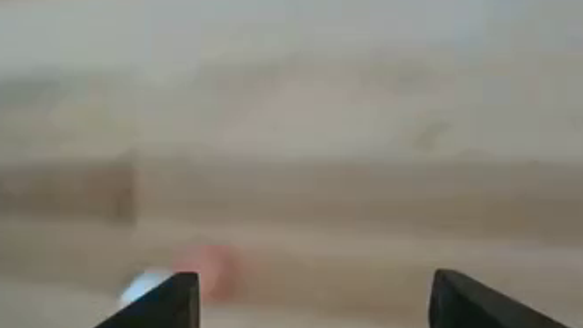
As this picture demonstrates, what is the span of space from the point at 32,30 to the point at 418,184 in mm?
222

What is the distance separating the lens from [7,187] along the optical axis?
1.104 ft

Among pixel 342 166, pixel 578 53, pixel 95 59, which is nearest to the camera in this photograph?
pixel 578 53

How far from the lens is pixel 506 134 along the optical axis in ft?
0.80

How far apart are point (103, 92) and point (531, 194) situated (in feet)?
0.71

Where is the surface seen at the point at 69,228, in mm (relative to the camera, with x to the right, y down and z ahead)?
(-129, 37, 326)

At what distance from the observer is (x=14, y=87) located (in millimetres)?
324

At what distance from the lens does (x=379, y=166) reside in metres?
0.26

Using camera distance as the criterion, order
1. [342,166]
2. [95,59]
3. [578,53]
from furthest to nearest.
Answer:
[95,59]
[342,166]
[578,53]

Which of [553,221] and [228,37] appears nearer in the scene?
[553,221]

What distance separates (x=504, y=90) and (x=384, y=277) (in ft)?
0.32

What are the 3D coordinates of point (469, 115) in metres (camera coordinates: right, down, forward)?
(0.074, -0.020, 0.247)

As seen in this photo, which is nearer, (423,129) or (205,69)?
(423,129)

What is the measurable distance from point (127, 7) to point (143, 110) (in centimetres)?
5.2

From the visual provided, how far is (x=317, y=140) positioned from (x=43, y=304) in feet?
0.67

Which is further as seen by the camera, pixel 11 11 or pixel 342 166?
pixel 11 11

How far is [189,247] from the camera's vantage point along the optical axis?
301mm

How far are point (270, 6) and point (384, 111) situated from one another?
71mm

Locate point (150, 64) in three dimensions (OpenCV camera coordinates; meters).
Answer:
(-0.072, -0.050, 0.293)

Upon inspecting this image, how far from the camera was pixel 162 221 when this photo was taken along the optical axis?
0.999 feet

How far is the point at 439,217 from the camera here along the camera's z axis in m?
0.26

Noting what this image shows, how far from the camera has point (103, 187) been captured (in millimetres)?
314

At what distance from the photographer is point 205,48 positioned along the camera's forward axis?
0.28m
